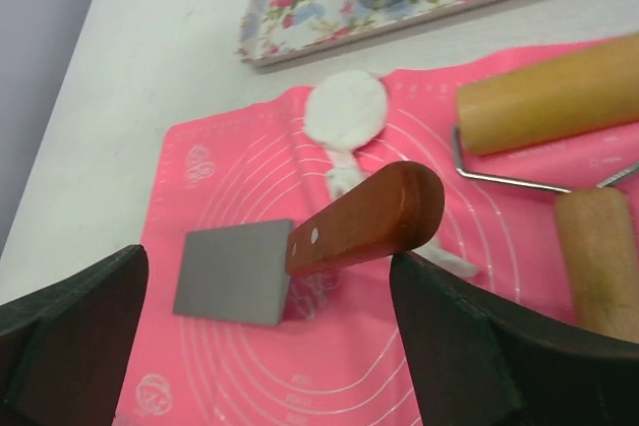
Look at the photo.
Q: Would a sideways shift to the camera's left take the gripper toward or away from the wooden rolling pin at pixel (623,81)?
A: Away from.
Q: Is nudging the wooden rolling pin to the right in the camera frame the way to close the gap between it and the gripper?
A: No.
